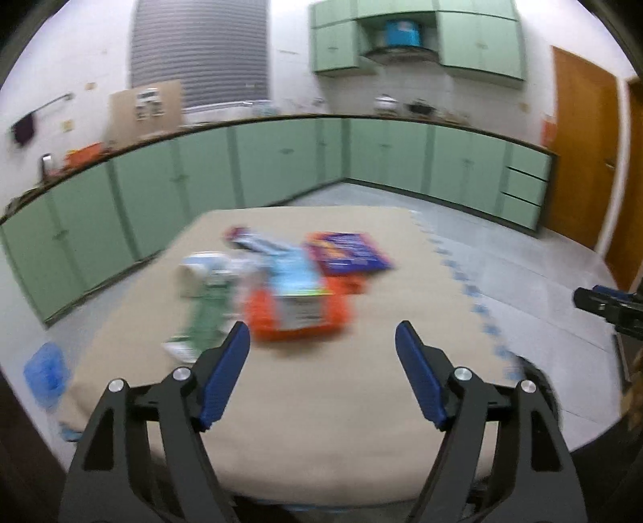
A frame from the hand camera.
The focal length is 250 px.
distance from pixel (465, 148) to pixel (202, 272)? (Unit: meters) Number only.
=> 2.160
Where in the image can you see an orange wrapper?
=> (339, 313)
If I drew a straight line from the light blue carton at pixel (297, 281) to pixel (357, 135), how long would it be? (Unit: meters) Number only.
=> 2.459
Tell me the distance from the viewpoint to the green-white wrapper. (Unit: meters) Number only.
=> 0.249
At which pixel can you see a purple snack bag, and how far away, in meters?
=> (347, 253), 0.356 metres
